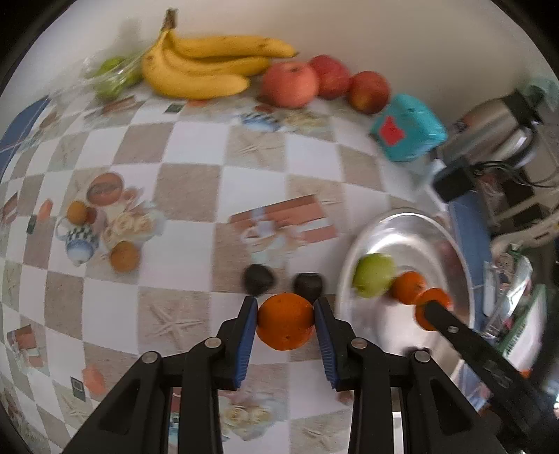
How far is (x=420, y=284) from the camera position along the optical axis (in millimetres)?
188

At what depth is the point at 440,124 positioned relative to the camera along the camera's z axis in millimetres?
216

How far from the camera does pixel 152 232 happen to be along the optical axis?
0.169 m

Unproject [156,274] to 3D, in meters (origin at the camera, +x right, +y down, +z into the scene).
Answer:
(-0.109, 0.025, 0.161)

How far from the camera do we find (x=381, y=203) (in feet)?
0.802

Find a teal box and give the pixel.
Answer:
(408, 127)

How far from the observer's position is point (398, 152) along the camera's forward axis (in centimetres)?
26.0

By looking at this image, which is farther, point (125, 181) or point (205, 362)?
point (125, 181)

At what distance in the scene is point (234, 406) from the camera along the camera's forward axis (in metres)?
0.146

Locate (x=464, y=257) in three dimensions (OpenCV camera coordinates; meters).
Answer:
(0.318, 0.021, 0.276)

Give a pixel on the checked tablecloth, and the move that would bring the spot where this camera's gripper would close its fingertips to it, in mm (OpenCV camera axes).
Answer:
(196, 188), offset (-83, -89, 59)

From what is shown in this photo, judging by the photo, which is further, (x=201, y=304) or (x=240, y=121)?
(x=240, y=121)

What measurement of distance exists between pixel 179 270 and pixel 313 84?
0.870 ft

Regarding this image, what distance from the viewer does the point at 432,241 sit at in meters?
0.235

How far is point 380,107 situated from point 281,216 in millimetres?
272

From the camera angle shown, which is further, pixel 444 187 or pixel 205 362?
pixel 444 187

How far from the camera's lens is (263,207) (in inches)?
7.96

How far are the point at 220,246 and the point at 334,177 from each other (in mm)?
149

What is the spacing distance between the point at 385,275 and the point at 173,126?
0.912ft
